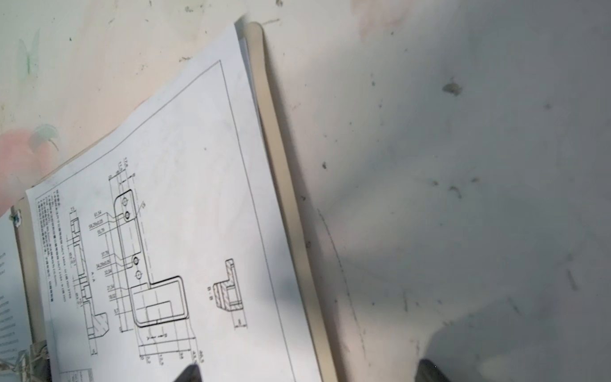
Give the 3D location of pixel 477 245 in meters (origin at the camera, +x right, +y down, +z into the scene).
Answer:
(0.051, 0.015, 0.089)

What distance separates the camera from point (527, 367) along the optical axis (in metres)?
0.082

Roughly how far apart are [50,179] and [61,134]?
0.111 ft

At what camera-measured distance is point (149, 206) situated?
0.164 m

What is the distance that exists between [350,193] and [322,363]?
0.201ft

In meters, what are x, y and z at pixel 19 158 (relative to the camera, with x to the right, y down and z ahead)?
(-0.241, -0.025, 0.251)

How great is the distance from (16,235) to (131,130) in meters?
0.179

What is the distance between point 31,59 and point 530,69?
32.8cm

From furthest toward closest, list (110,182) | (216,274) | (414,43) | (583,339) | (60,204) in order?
(60,204)
(110,182)
(216,274)
(414,43)
(583,339)

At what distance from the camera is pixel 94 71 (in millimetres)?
195

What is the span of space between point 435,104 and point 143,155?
14.9 cm

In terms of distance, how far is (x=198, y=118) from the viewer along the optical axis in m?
0.147

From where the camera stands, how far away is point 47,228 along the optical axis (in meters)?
0.223

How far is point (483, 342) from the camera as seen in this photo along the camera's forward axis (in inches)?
3.43

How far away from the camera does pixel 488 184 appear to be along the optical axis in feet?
0.288

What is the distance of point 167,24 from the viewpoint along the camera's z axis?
0.160 meters

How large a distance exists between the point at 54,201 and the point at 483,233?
27.0cm

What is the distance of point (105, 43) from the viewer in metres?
0.189

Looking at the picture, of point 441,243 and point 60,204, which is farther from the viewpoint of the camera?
point 60,204

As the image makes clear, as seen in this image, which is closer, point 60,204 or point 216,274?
point 216,274

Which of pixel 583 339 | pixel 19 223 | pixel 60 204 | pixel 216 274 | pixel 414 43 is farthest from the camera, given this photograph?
pixel 19 223

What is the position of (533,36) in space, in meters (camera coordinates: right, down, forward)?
(0.062, -0.039, 0.084)

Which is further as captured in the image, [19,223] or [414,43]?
[19,223]
